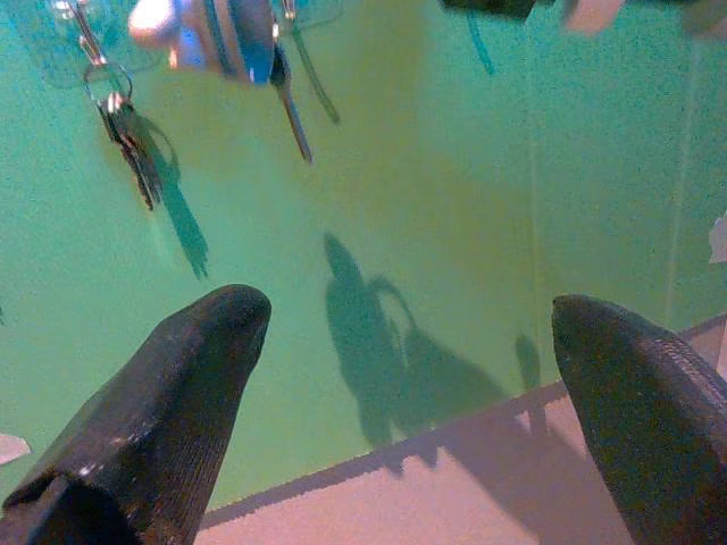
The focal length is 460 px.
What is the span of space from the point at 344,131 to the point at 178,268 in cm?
12.0

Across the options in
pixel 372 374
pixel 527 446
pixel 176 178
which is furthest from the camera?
pixel 527 446

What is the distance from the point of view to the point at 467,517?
1.490 feet

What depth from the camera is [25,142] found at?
0.215m

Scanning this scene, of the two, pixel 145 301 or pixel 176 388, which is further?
pixel 145 301

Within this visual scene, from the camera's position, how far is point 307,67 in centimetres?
23.6

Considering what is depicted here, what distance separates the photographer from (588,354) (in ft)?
0.285

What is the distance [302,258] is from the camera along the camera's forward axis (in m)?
0.277

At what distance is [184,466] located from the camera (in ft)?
0.220

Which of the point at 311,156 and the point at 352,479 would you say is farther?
the point at 352,479

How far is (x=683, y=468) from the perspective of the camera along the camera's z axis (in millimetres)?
63

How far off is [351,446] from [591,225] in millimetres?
242

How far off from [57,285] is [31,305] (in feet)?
0.060

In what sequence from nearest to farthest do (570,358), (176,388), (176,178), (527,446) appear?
(176,388), (570,358), (176,178), (527,446)

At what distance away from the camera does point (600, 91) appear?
11.20 inches

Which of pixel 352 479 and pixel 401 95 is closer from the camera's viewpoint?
pixel 401 95

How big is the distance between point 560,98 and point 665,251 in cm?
16.4

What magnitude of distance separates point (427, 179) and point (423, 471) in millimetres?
261

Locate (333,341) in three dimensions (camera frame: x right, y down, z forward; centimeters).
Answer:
(-2.2, 4.6, 30.7)

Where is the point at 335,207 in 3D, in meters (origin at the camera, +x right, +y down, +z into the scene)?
(-0.018, -0.037, 0.269)

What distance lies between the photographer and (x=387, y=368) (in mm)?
330

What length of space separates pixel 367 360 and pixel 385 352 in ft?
0.045

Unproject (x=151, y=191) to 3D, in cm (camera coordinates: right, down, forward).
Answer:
(-11.1, -4.1, 23.8)
